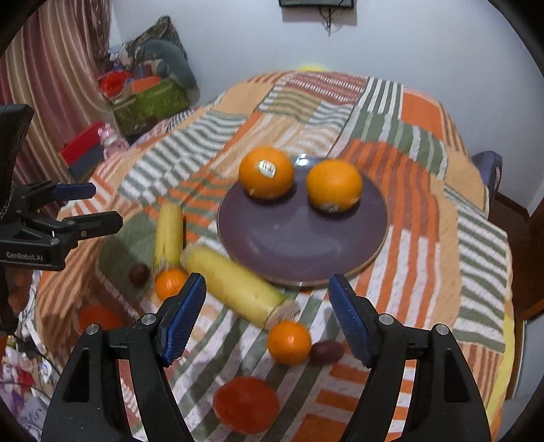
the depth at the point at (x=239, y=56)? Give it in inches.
About 40.9 inches.

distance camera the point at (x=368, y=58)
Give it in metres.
About 0.783 metres.

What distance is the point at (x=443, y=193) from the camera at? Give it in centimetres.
About 26.5 centimetres.

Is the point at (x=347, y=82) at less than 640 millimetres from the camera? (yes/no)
Yes.

